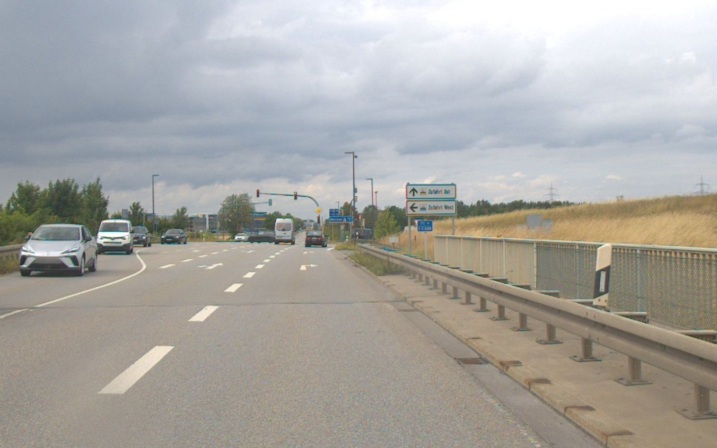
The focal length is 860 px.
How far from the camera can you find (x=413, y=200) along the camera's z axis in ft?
95.4

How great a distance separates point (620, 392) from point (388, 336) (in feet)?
16.4

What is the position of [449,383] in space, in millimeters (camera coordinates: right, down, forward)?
(892, 1486, 8422)

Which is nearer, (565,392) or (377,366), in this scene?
(565,392)

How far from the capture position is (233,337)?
11.8m

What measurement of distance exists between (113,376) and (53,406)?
154 centimetres

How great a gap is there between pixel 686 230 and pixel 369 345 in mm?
31306

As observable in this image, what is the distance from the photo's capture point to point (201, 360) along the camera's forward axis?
980cm

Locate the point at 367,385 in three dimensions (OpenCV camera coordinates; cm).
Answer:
(9, 150, 837)

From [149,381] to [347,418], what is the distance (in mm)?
2531

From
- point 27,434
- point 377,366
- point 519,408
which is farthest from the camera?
point 377,366

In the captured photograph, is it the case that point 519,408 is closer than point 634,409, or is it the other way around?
point 634,409

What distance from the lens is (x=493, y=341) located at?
11.1m

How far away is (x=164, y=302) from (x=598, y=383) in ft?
37.5

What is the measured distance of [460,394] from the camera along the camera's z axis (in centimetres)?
794

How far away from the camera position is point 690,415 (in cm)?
651

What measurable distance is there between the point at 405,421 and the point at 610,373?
2498 millimetres

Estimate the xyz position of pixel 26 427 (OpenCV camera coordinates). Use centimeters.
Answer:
(-250, 146, 637)

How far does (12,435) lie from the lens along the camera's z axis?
6.24m

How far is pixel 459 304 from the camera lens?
16.2m

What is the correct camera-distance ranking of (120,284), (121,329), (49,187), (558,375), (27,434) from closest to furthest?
(27,434)
(558,375)
(121,329)
(120,284)
(49,187)

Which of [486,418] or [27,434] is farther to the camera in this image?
[486,418]

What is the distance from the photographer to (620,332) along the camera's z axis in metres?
7.47
